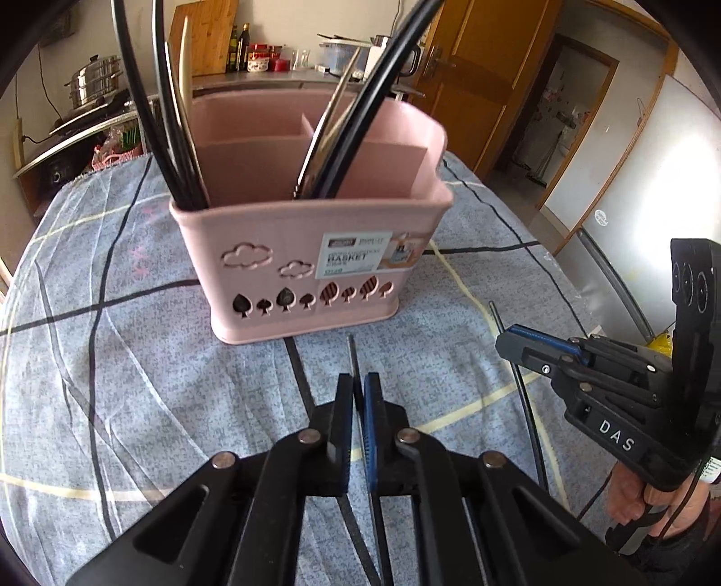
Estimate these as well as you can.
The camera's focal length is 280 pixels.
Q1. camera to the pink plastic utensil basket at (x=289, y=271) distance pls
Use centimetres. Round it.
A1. About 15 centimetres

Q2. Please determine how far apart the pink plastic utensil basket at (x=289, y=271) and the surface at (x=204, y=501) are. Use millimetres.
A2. About 118 millimetres

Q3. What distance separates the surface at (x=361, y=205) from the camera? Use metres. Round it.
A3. About 0.12 metres

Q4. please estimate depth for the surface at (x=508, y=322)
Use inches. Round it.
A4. About 9 inches

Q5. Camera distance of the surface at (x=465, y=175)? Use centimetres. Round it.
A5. About 43 centimetres

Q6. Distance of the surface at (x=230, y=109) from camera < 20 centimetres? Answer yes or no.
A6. Yes

